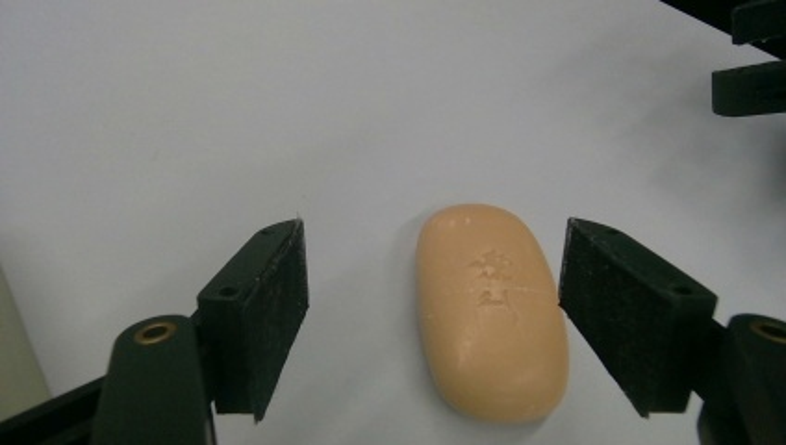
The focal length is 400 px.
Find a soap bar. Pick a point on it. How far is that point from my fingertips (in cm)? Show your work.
Where the fingertips would meet: at (427, 249), depth ≈ 11.4 cm
Soap bar: at (490, 314), depth ≈ 14.8 cm
Forward = object depth - fingertip depth = 14.8 - 11.4 = 3.4 cm
Right of the fingertips ≈ 2.6 cm
Down from the fingertips ≈ 2.6 cm
Straight-line distance = √(forward² + right² + down²) = √(3.4² + 2.6² + 2.6²) = 5.0 cm
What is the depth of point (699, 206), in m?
0.22
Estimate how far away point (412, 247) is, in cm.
18.9
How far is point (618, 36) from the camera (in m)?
0.31
